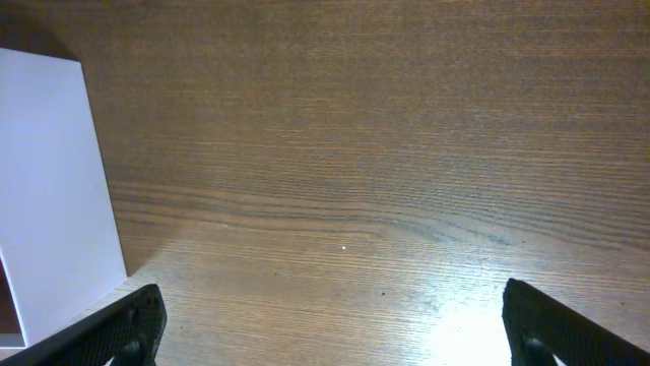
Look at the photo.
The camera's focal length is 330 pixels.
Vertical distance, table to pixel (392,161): 0 mm
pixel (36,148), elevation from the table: 56 mm
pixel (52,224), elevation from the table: 58 mm
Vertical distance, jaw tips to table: 163 mm
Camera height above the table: 248 mm
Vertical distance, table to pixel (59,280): 62 mm
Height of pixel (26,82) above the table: 52 mm
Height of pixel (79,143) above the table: 21 mm
